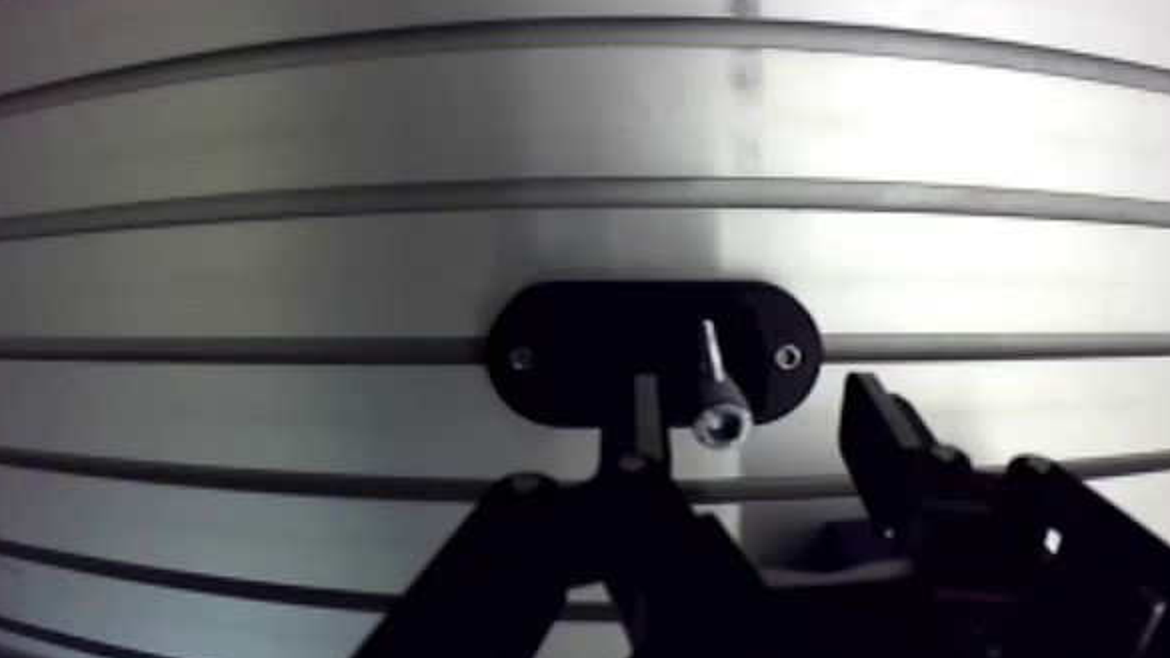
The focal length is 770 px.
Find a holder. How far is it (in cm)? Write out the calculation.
Pixel: (577, 357)
Edge pixels: (481, 354), (823, 354)
Size in pixels = 823 - 481 = 342 px
Real size ≈ 10.7 cm
Depth = focal length · real size / size in pixels = 770 · 10.7 / 342 = 24.1 cm
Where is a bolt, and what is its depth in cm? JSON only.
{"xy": [713, 391], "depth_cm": 19.8}
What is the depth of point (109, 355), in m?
0.252
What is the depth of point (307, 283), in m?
0.240
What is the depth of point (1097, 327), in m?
0.242
